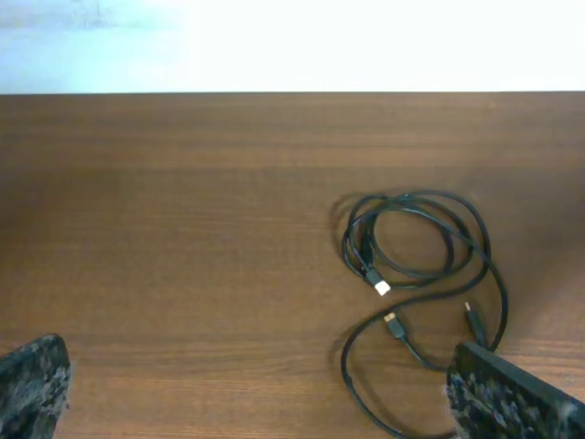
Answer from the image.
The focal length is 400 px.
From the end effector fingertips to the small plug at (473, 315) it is 0.428 m.
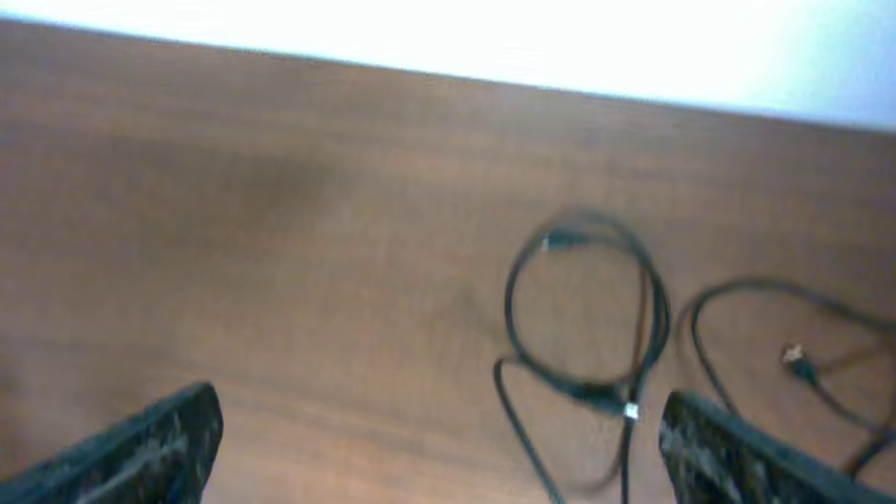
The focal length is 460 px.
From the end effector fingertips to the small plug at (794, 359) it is 0.434 m.
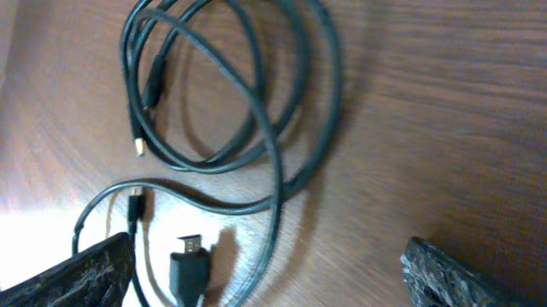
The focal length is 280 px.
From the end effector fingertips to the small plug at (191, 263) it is 0.078 m.
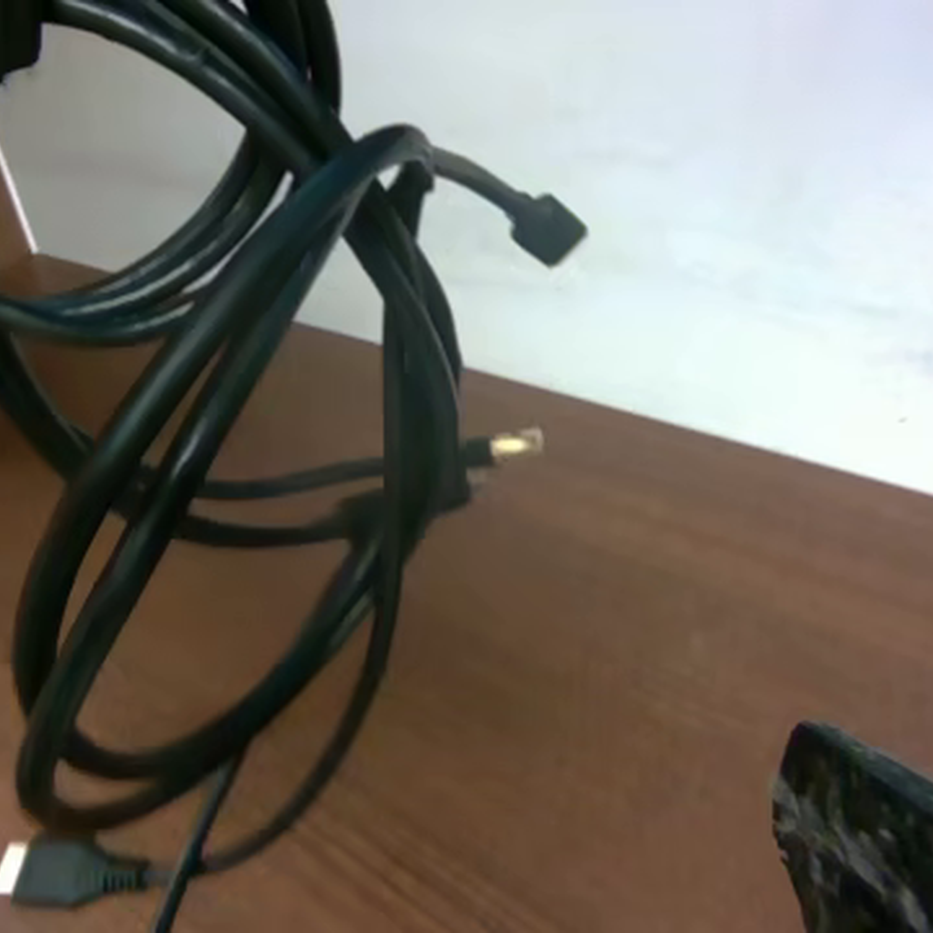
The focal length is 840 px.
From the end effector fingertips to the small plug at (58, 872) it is 0.404 m.
